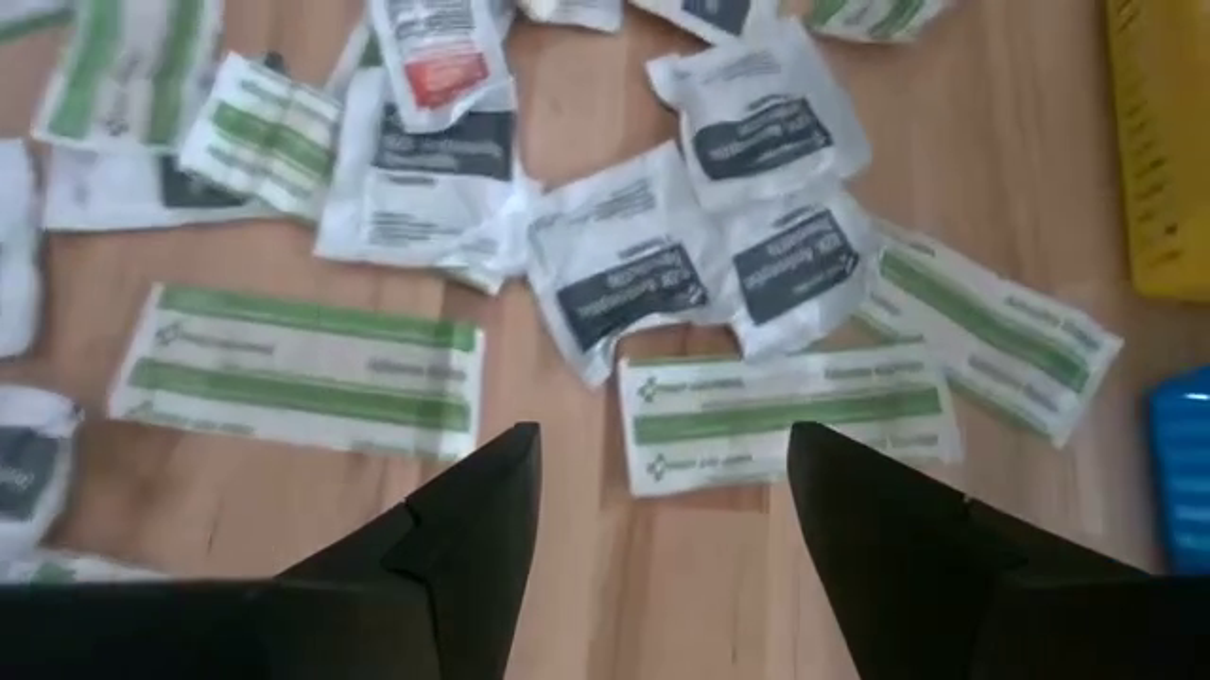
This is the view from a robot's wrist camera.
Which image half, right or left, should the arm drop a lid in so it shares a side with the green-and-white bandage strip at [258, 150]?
left
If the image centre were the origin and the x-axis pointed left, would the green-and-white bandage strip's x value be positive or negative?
positive
